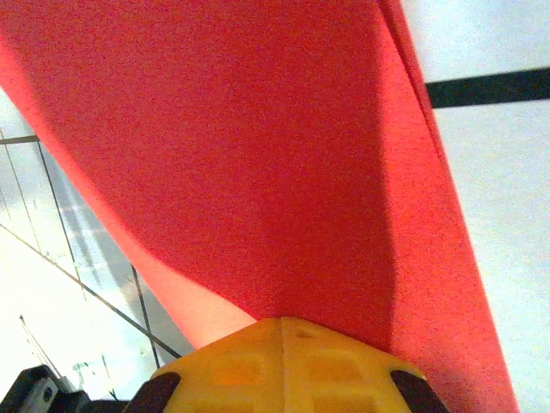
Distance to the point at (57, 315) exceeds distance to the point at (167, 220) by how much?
8.9 in
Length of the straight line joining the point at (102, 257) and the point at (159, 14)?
5.8 in
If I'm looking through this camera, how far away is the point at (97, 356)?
10.4 in
